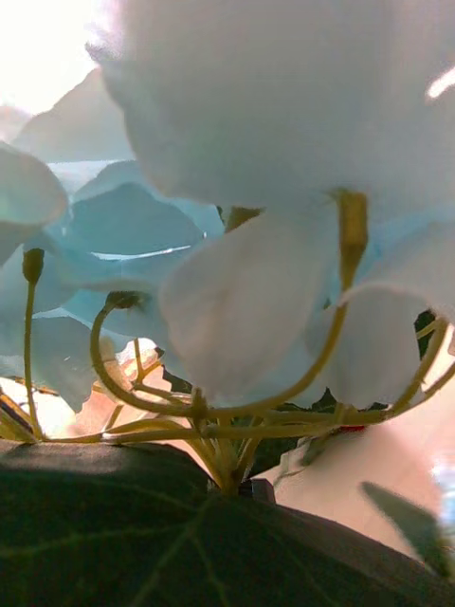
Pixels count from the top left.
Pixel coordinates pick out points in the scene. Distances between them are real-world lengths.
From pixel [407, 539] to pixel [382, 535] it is 95 mm.
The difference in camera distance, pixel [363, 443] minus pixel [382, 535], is 90 mm.
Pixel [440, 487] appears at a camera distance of 374 mm.
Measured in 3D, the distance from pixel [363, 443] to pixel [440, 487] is 101 mm.
